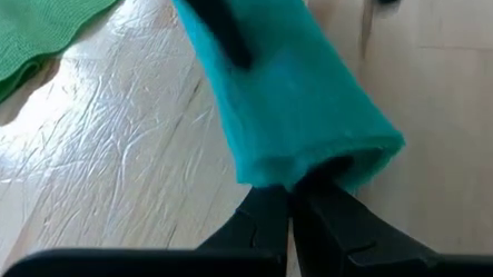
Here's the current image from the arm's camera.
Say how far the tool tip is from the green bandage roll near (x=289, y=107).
28 mm
